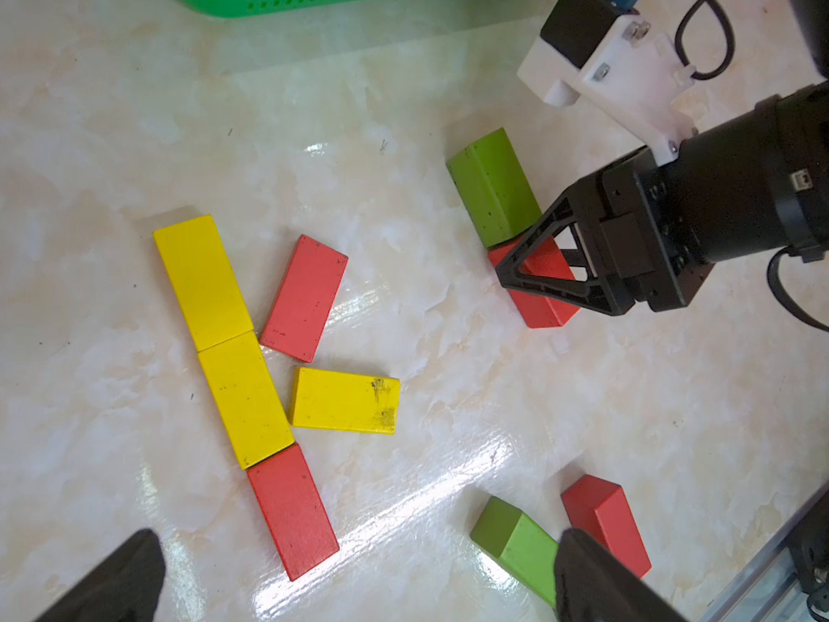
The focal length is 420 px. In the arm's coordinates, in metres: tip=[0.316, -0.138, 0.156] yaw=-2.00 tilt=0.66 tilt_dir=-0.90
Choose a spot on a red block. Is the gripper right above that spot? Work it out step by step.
Red block: pixel (281, 478)
Going straight down, the gripper lands at: (281, 442)
Offset right in the picture ≈ 0.001 m
Offset up in the picture ≈ -0.017 m
Picture right, in the arm's axes = (cos(yaw), sin(yaw)) = (cos(-2.00), sin(-2.00)) = (-0.416, -0.909)
Picture up, in the arm's axes = (-sin(yaw), cos(yaw)) = (0.909, -0.416)
Move = offset right × picture right + offset up × picture up = 0.001 × (-0.416, -0.909) + (-0.017) × (0.909, -0.416) = (-0.016, 0.006) m
New position = tip + move = (0.316, -0.138) + (-0.016, 0.006) = (0.300, -0.132) m
Length of the move = √((-0.016)² + 0.006²) = 0.017 m
Lined up (within 0.02 m)? 0.017 < 0.02, so yes
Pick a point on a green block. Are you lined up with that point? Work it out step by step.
Green block: pixel (484, 168)
Going straight down, the gripper lands at: (281, 442)
Offset right in the picture ≈ 0.120 m
Offset up in the picture ≈ 0.149 m
Picture right, in the arm's axes = (cos(yaw), sin(yaw)) = (cos(-2.00), sin(-2.00)) = (-0.416, -0.909)
Picture up, in the arm's axes = (-sin(yaw), cos(yaw)) = (0.909, -0.416)
Move = offset right × picture right + offset up × picture up = 0.120 × (-0.416, -0.909) + 0.149 × (0.909, -0.416) = (0.086, -0.171) m
New position = tip + move = (0.316, -0.138) + (0.086, -0.171) = (0.402, -0.309) m
Length of the move = √(0.086² + (-0.171)²) = 0.191 m
Lined up (within 0.02 m)? 0.191 ≥ 0.02, so no
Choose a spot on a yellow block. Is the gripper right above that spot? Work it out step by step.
Yellow block: pixel (194, 259)
Going straight down, the gripper lands at: (281, 442)
Offset right in the picture ≈ -0.044 m
Offset up in the picture ≈ 0.087 m
Picture right, in the arm's axes = (cos(yaw), sin(yaw)) = (cos(-2.00), sin(-2.00)) = (-0.416, -0.909)
Picture up, in the arm's axes = (-sin(yaw), cos(yaw)) = (0.909, -0.416)
Move = offset right × picture right + offset up × picture up = -0.044 × (-0.416, -0.909) + 0.087 × (0.909, -0.416) = (0.097, 0.004) m
New position = tip + move = (0.316, -0.138) + (0.097, 0.004) = (0.413, -0.134) m
Length of the move = √(0.097² + 0.004²) = 0.097 m
Lined up (within 0.02 m)? 0.097 ≥ 0.02, so no
